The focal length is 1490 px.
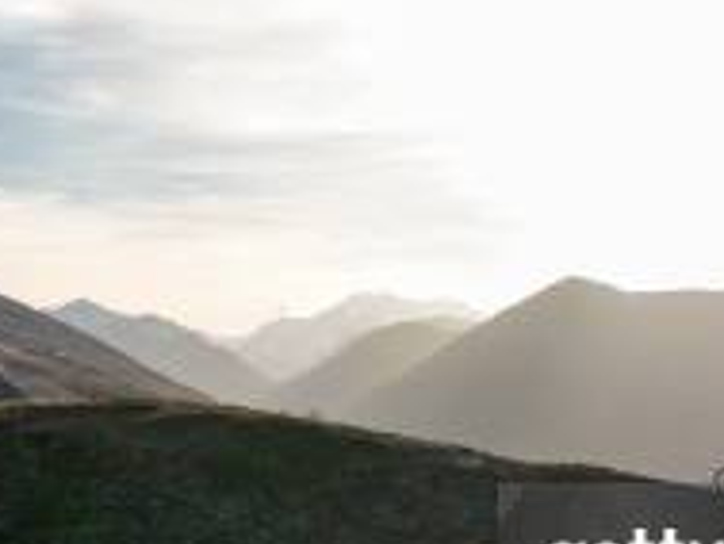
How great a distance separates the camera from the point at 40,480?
5233 centimetres

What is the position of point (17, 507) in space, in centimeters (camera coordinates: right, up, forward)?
(-1190, -813, 5044)

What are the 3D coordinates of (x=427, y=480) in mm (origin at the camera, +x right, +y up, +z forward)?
(2389, -7809, 55271)

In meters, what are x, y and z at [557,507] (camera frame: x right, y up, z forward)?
(7.15, -8.71, 54.78)

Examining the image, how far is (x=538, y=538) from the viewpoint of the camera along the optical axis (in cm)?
5210

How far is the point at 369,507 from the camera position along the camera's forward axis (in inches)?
2071

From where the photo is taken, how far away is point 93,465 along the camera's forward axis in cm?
5380

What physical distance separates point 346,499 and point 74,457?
10.2 meters

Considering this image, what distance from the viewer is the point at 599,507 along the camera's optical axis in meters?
54.6

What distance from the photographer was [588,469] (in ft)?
196

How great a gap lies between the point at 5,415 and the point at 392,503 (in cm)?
1635

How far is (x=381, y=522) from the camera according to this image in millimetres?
51555

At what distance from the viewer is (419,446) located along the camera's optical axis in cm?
6000

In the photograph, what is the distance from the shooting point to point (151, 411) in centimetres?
6022
